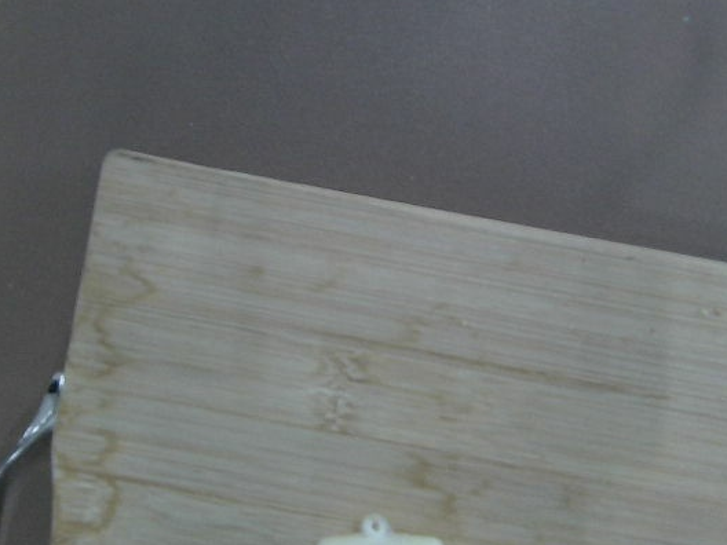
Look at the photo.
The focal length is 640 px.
[request] What distance is the point at (515, 8) from the camera at?
[reply] 19.0 cm.
[request] The point at (437, 512): less than 30 cm from camera? Return a boolean.
[reply] True
[request] What distance is the point at (349, 76) from the camera at?
[reply] 18.9 cm.
[request] How far does the point at (121, 37) lie from the point of view of this shot?
[reply] 18.8 cm.
